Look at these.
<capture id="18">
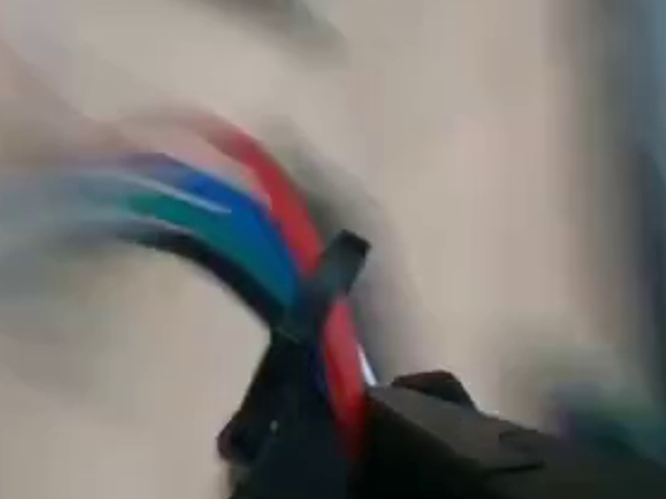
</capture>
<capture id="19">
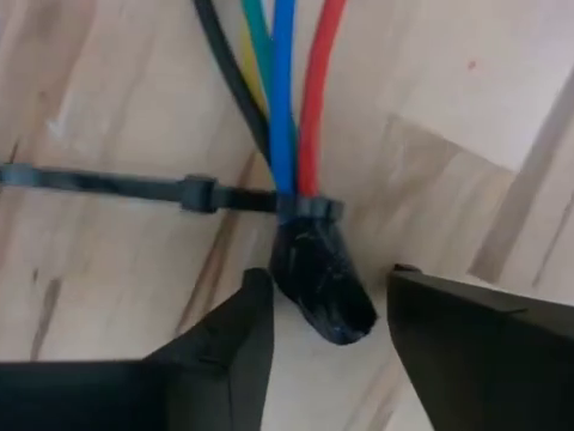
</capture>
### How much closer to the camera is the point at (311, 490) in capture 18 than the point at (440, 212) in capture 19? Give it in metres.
0.034

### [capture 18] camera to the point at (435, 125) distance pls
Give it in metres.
0.480

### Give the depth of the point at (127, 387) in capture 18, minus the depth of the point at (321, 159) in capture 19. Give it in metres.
0.269

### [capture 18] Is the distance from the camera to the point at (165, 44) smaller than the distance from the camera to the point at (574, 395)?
Yes

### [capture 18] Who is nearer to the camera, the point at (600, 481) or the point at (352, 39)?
point at (600, 481)

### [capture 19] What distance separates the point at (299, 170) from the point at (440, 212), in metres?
0.041

